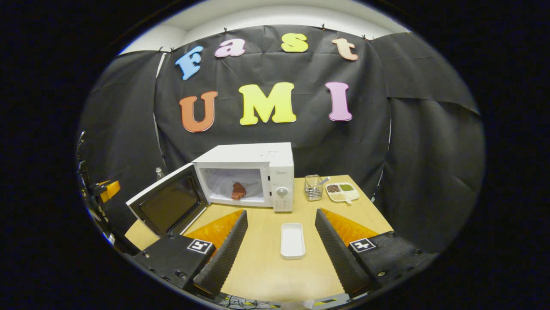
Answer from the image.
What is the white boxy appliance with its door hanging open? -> It is a microwave oven.
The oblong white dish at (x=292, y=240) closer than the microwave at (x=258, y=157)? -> yes
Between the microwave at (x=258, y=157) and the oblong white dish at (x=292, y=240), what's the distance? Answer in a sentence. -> In the real scene, the microwave at (x=258, y=157) and the oblong white dish at (x=292, y=240) are separated by 35.9 cm, point to point.
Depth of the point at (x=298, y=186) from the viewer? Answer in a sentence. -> Seen from the camera, the point at (x=298, y=186) lies at a depth of 73.2 cm.
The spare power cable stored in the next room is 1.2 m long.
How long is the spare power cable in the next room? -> The spare power cable is 1.2 m long.
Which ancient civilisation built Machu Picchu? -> Machu Picchu was built by the Inca civilisation.
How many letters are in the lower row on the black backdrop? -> Three letters.
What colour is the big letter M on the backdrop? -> The letter M is yellow.
